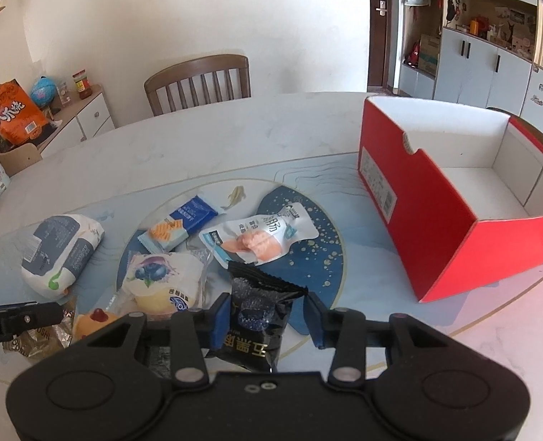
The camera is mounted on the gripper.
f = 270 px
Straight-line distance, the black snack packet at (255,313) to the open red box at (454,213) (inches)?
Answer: 5.9
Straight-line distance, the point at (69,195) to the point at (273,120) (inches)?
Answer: 16.2
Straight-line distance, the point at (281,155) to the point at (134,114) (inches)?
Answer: 43.0
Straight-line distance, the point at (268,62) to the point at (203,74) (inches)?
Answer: 11.9
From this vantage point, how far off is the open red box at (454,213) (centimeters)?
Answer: 15.5
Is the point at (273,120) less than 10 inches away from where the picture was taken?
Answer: No.
